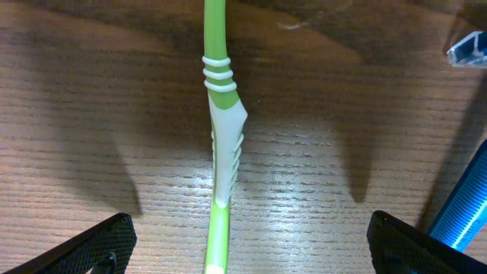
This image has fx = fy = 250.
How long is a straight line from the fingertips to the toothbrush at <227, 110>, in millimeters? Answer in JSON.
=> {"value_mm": 47}
